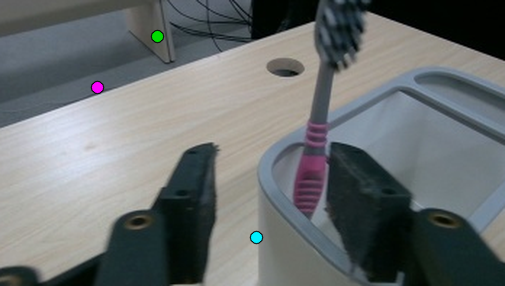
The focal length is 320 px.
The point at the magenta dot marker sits 1.5 meters from the camera.
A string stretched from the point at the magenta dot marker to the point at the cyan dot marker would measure 1.5 meters.
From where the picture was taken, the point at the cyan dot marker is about 0.2 meters away.
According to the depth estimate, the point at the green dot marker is 1.6 meters from the camera.
